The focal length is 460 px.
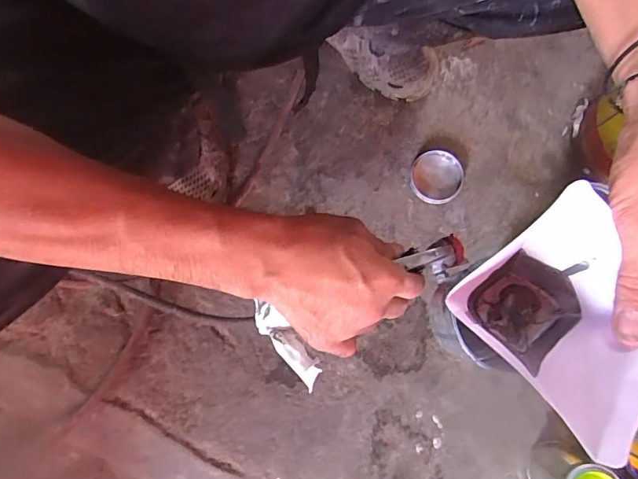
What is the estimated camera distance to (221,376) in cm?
64.9

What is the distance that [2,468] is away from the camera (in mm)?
700

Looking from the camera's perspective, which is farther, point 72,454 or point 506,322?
point 72,454

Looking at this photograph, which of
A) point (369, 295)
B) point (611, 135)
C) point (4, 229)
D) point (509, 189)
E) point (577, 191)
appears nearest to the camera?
point (577, 191)

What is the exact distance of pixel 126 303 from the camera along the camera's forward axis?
2.213ft

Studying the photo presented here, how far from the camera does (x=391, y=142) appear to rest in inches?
27.08

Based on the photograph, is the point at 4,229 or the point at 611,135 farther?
the point at 611,135

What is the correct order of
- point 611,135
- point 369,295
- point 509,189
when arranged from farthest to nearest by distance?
1. point 509,189
2. point 611,135
3. point 369,295

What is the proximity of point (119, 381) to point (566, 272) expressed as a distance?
0.590 meters

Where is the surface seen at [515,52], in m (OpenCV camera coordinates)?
(0.313, -0.297, 0.696)

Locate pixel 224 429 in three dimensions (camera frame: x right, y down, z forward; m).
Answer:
(-0.123, 0.252, 0.636)

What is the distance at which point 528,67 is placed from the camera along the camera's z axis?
0.691 meters

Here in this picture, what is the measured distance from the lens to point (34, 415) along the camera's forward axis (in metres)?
0.694

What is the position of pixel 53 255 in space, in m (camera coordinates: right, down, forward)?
(-0.152, 0.009, 0.280)

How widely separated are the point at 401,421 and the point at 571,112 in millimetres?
527

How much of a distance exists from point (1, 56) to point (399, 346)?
1.740 feet

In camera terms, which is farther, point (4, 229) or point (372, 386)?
point (372, 386)

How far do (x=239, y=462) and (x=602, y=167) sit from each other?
636 mm

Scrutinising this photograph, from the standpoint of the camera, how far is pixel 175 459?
65.4 cm

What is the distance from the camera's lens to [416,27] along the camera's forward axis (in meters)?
0.573

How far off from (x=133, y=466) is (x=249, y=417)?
18.4 centimetres

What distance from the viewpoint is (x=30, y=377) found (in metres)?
0.672

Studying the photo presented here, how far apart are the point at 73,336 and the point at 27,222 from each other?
1.525 feet
